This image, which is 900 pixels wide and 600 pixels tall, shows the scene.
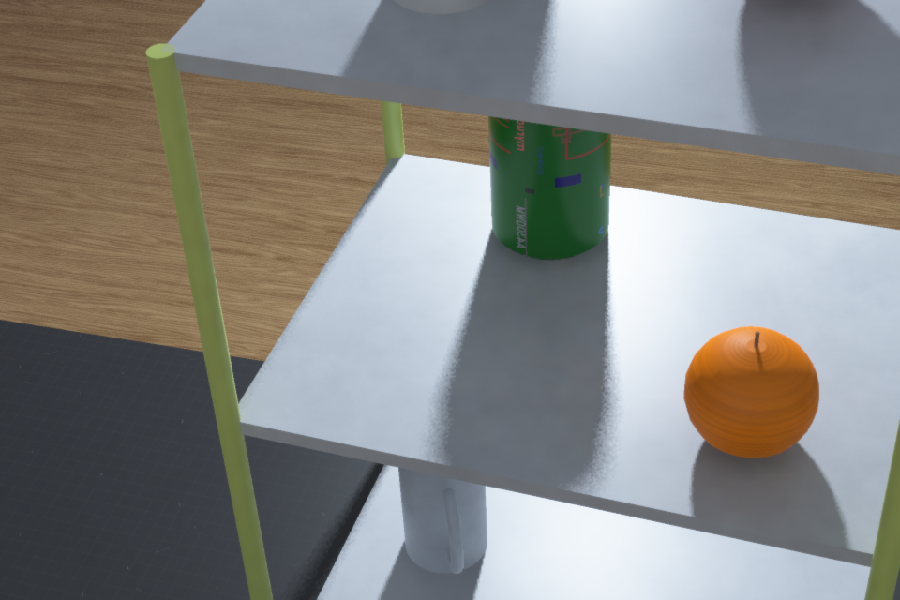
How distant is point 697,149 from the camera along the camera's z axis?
2.92 meters

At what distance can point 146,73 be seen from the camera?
3222 mm

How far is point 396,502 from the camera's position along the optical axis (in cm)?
129.0

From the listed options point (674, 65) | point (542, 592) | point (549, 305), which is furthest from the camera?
point (542, 592)

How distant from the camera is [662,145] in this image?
293.9 centimetres

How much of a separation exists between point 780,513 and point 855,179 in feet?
6.65

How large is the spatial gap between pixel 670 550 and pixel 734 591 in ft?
0.20

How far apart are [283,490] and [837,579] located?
18.03 inches

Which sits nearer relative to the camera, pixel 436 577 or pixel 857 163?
pixel 857 163

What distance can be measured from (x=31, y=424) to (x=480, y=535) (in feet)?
1.45

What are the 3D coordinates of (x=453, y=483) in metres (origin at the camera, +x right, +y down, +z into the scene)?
(0.002, 0.137, 1.166)

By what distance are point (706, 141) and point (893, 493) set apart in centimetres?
23.3

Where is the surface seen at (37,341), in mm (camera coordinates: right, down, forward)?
(-393, 40, 1484)

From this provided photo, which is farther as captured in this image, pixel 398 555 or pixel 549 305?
pixel 398 555

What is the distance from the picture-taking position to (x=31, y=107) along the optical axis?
3141 mm

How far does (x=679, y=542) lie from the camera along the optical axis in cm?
124.3

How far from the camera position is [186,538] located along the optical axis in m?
1.28

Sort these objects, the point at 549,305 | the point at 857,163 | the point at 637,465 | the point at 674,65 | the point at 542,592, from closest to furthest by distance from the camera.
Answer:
the point at 857,163 < the point at 674,65 < the point at 637,465 < the point at 549,305 < the point at 542,592

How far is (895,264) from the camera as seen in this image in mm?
1077

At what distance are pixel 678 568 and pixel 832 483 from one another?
12.61 inches

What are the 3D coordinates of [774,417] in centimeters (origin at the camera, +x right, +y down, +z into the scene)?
(18.6, 6.7, 89.5)

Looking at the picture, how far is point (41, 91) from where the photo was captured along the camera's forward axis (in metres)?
3.19
